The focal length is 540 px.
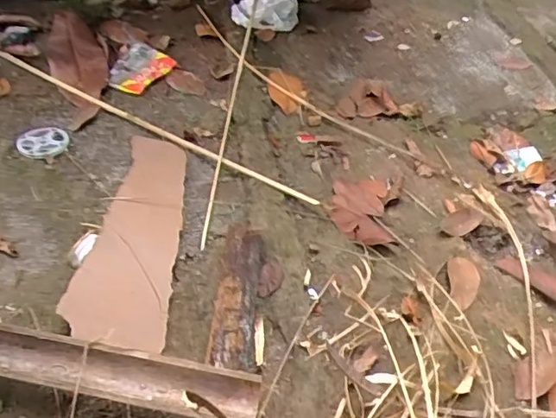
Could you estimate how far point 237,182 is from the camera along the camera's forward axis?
104.5cm

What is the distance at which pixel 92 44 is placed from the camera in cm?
125.7

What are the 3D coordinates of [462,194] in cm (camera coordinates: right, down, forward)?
(35.3, -2.7, 104.4)

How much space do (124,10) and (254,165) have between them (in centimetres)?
57.6

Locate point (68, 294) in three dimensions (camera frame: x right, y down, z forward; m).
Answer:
(-0.301, 0.123, 0.782)

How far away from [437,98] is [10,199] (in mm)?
966

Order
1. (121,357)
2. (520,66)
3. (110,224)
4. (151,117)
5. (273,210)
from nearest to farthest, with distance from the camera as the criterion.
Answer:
(121,357) → (110,224) → (273,210) → (151,117) → (520,66)

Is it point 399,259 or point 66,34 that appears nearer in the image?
point 399,259

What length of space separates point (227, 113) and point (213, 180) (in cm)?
18.1

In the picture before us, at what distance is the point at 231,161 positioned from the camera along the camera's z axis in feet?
3.50

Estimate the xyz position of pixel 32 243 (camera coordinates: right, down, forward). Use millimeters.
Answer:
(-409, 58, 906)

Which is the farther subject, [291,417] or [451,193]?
[451,193]

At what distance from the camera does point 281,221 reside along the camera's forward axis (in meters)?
0.96

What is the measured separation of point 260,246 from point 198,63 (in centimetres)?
57.7

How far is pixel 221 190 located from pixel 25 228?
348mm

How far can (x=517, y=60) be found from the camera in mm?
1492

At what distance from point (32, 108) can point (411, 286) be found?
0.84m

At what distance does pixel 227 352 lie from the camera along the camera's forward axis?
0.74 metres

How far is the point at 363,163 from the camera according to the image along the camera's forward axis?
1.11 m

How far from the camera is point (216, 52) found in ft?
4.24

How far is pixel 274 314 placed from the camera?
33.12 inches

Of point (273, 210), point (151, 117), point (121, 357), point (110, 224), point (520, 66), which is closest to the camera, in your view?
point (121, 357)

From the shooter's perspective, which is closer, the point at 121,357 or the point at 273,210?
the point at 121,357
